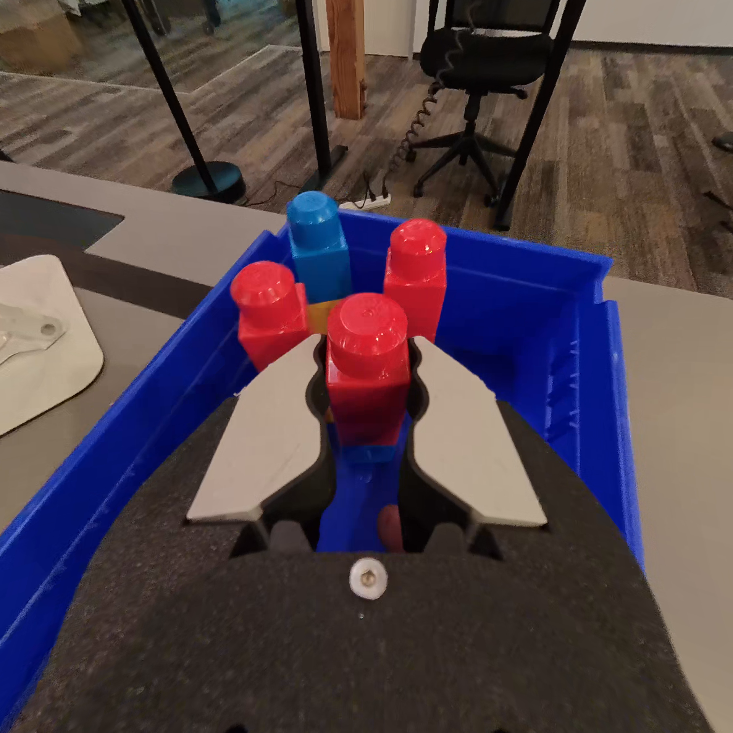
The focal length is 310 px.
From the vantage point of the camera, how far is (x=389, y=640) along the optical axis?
0.04 metres

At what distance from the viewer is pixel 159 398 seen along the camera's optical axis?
0.510 ft

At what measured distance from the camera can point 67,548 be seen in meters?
0.13

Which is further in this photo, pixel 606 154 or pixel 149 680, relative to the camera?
pixel 606 154

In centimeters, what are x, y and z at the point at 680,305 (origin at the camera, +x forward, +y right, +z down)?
(29.1, 29.7, -5.8)

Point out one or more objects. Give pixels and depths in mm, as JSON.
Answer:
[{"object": "blue bin", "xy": [587, 357], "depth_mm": 165}]

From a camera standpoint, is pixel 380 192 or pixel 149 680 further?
pixel 380 192

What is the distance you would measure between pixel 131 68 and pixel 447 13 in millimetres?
3270

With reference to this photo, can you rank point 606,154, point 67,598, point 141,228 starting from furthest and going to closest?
point 606,154 > point 141,228 > point 67,598

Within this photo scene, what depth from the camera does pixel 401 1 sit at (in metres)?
2.61

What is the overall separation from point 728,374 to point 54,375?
56.6cm

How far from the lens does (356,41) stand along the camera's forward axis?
187.6 cm

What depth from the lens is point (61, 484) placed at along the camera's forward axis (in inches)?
4.88

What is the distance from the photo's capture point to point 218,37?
342.1cm

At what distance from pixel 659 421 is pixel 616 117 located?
299.4 centimetres

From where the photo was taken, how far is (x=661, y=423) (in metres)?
0.23

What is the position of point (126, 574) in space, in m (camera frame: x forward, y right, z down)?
(0.052, -0.041, 0.035)

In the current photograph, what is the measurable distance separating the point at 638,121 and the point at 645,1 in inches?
57.81
